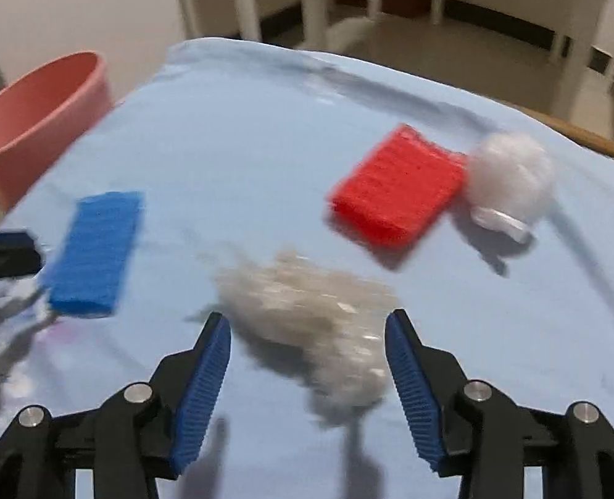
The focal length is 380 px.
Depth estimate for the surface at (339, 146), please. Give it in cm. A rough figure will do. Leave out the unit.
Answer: 28
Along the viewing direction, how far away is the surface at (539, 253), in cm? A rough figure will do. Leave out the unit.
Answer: 21
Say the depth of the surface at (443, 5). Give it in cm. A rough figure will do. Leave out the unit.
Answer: 152
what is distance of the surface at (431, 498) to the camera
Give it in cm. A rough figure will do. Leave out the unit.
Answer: 13
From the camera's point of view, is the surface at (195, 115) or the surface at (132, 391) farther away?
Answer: surface at (195, 115)
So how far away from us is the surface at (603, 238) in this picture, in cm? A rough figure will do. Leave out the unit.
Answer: 20
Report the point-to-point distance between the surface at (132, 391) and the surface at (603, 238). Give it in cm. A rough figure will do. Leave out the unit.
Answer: 27
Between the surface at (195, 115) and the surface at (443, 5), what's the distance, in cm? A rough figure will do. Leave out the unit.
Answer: 181
